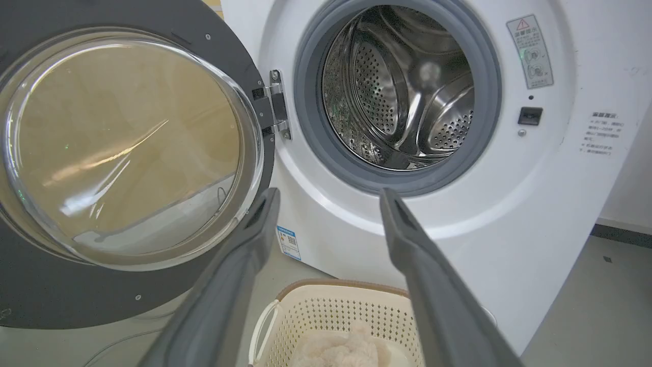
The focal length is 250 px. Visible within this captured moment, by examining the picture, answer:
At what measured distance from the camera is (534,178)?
0.321 metres

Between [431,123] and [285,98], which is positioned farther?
[431,123]

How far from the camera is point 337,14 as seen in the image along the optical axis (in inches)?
14.70

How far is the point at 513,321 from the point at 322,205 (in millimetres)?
410

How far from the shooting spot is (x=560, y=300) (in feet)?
1.873

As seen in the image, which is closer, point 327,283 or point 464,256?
point 464,256

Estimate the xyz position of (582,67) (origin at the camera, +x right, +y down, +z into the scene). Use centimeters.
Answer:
(26.3, -11.5, 24.3)

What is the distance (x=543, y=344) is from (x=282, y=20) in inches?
32.15

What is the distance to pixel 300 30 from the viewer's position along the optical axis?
421 millimetres

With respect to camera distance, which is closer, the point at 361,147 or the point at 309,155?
the point at 309,155

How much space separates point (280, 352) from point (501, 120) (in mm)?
535

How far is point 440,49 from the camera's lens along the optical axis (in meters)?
0.618

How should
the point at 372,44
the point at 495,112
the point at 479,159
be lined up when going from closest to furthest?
the point at 495,112
the point at 479,159
the point at 372,44

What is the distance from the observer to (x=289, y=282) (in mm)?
706

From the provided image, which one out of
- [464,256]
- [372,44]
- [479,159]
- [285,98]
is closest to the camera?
[479,159]

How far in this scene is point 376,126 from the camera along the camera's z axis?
82.4 centimetres

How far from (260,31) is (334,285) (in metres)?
0.505

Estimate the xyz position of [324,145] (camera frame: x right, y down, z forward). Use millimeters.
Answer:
(-2, -72, 518)

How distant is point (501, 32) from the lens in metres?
0.281

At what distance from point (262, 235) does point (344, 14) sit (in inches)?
15.39

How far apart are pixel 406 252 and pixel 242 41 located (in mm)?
520

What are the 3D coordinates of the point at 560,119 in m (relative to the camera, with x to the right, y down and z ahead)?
(0.273, -0.071, 0.282)

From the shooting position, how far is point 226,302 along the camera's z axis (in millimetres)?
63
